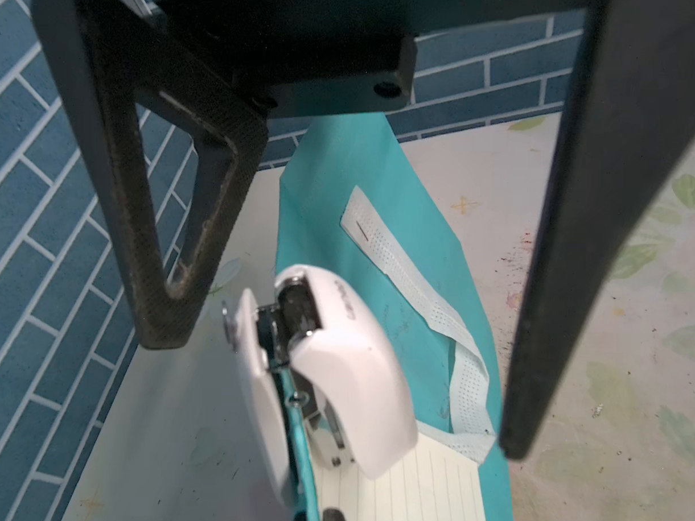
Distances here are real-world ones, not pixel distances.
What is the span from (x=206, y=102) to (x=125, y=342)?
0.459 metres

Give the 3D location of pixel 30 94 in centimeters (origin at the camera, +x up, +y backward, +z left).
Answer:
(15.8, -38.3, 32.5)

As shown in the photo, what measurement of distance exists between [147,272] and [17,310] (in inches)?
15.10

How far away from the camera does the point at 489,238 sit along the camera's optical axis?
1.306ft

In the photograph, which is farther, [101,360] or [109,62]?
[101,360]

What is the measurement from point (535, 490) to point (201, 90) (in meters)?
0.305

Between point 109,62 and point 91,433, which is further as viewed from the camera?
point 91,433

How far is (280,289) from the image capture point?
9.5 centimetres

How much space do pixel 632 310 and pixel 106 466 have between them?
0.514 metres

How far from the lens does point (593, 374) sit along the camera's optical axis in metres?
0.300

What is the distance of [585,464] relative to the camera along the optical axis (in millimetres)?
267

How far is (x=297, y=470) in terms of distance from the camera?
0.263ft

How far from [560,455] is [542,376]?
260mm

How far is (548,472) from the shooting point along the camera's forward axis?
27.0cm

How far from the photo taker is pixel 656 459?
0.259 meters

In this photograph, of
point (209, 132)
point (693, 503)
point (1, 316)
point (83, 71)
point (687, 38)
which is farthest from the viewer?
point (1, 316)

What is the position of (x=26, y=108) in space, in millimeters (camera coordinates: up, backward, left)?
(143, -378, 326)

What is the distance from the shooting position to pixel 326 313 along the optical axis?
0.283ft

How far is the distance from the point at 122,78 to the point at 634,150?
0.089 metres

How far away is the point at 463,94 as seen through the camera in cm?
52.5

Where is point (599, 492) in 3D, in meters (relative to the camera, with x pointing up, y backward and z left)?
(-0.146, -0.256, -0.167)

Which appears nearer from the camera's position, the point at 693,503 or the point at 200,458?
the point at 693,503

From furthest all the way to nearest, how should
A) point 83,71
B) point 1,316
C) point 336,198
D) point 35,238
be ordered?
point 35,238
point 1,316
point 336,198
point 83,71
